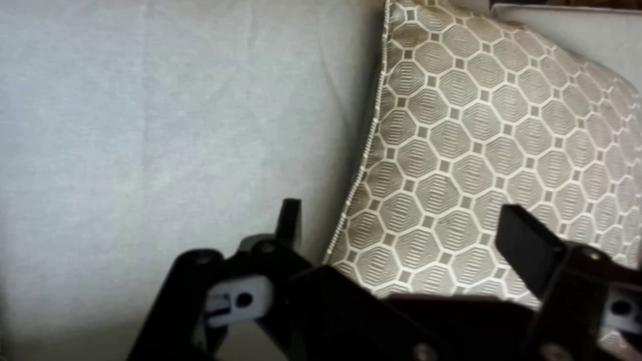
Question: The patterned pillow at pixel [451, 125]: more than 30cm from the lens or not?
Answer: Yes.

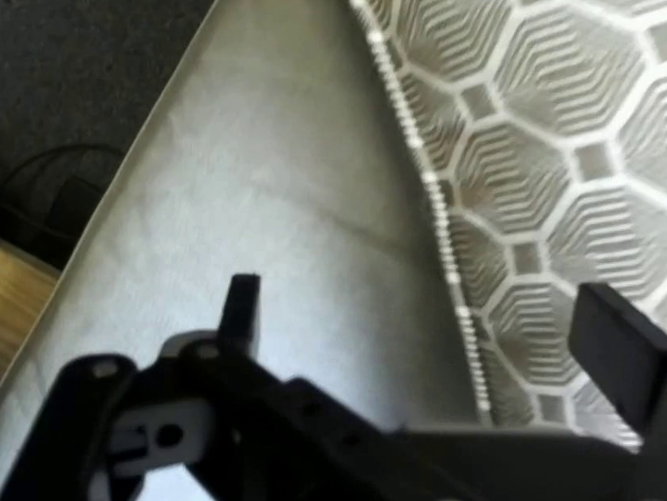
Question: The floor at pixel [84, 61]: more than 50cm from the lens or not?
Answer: Yes.

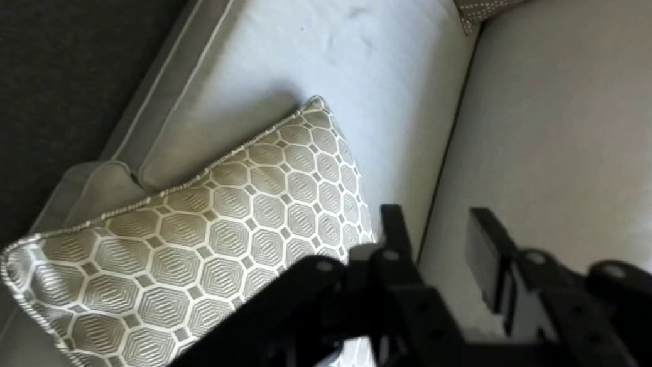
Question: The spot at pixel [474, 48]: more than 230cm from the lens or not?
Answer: No.

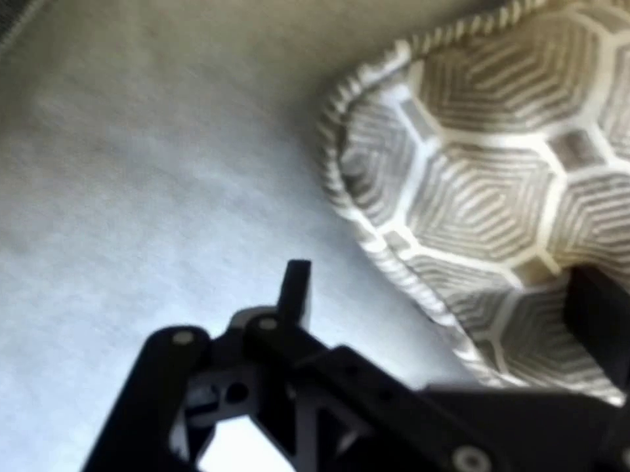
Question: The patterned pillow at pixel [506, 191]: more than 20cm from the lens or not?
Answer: No.

